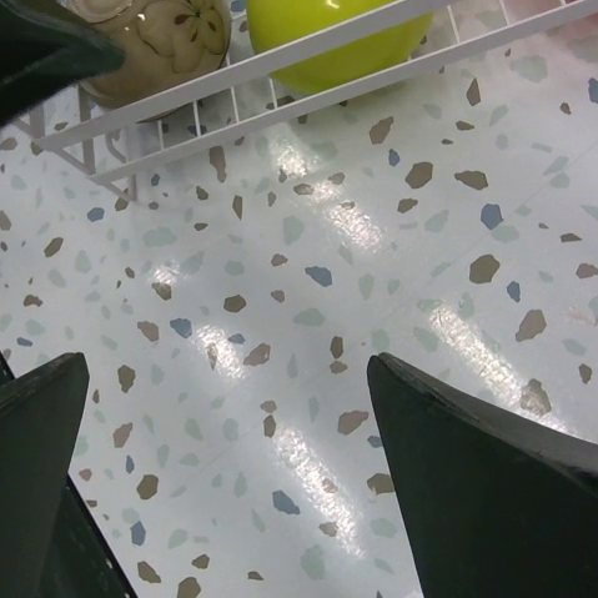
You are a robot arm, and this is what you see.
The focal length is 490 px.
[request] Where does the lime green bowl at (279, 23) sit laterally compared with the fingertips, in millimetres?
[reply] right: 28 mm
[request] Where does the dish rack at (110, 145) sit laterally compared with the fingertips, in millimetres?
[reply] left: 93 mm
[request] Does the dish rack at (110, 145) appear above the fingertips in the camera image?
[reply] yes
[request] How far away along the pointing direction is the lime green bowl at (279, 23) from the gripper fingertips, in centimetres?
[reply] 20 cm
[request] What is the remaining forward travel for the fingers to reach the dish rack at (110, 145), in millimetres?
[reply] 264 mm
